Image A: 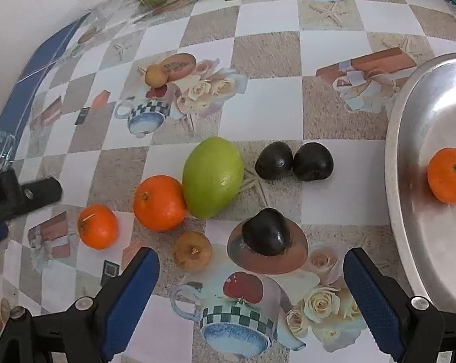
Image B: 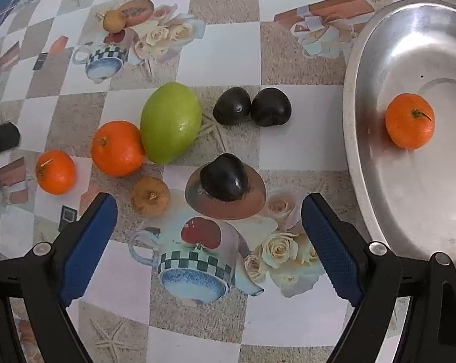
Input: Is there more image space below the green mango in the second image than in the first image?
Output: yes
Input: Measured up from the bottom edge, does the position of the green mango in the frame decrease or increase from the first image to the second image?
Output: increase
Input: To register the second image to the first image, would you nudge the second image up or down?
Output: down
